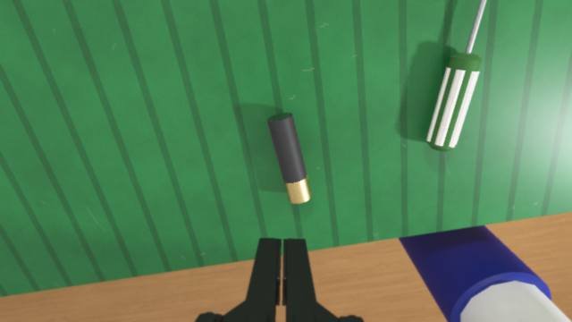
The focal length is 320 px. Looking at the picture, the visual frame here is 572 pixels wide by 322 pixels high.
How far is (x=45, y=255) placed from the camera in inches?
10.52

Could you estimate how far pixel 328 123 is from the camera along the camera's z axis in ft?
0.763

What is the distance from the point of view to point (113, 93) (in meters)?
0.218

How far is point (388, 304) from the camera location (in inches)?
52.59

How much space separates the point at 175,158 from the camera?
0.782 feet

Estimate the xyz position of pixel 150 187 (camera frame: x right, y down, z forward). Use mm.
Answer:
(-104, 20, 247)

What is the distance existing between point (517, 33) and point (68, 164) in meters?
0.327

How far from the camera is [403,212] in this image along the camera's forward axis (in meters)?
0.264

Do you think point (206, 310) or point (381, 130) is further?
point (206, 310)

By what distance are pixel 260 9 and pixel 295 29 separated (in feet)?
0.082

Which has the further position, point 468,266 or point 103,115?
point 468,266

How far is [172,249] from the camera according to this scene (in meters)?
0.270

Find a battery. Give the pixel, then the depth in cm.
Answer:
[290,156], 22.2 cm

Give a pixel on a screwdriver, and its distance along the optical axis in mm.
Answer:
(456, 93), 208 mm

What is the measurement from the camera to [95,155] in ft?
0.771

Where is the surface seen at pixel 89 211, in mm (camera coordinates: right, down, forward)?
(-155, 40, 253)

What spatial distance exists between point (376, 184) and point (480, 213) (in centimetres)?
9.5

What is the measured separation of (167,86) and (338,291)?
1257 mm

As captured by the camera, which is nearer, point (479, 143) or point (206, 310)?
point (479, 143)
